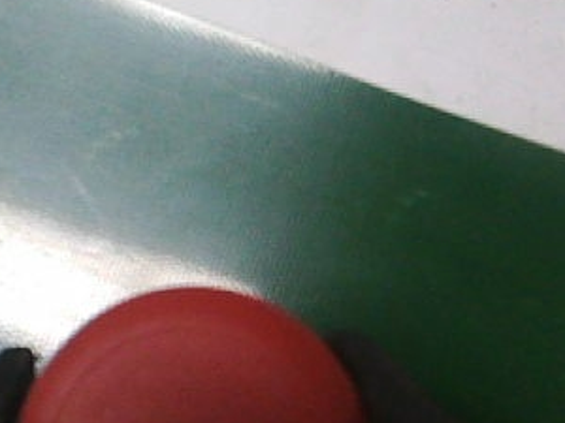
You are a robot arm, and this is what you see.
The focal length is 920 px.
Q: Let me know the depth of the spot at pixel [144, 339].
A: 9.4cm.
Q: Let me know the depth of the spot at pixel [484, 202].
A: 17.7cm.
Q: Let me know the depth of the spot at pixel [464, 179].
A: 17.8cm.
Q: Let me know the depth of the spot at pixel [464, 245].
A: 17.6cm.
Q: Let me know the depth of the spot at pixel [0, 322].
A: 16.8cm.
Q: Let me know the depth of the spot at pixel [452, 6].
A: 26.0cm.
